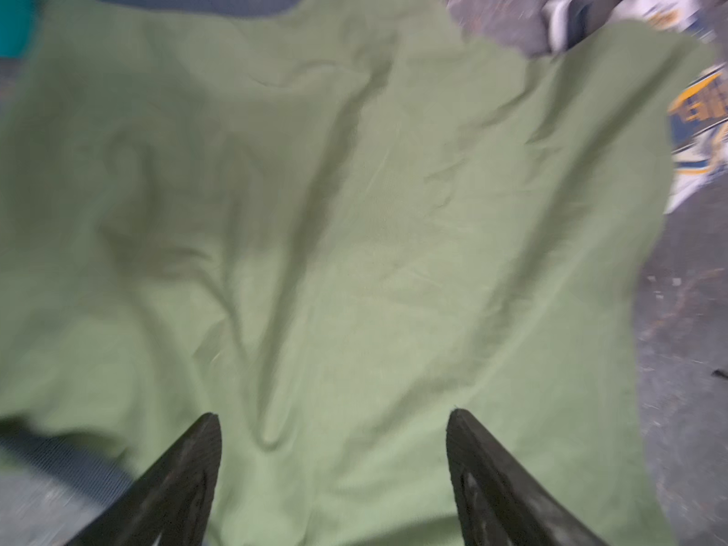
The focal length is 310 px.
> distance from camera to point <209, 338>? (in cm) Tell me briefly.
Point <209, 338> has a depth from the camera of 20.3 cm.
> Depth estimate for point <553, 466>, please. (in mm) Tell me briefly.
From the lens, point <553, 466> is about 316 mm away.
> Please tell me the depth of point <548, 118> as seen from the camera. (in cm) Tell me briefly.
Point <548, 118> appears at a camera distance of 34.4 cm.
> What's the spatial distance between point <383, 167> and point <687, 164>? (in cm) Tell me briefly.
Taking depth into account, point <383, 167> and point <687, 164> are 38.8 cm apart.
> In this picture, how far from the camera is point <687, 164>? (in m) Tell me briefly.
Point <687, 164> lies at roughly 0.395 m from the camera.
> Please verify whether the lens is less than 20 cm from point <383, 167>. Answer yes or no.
no
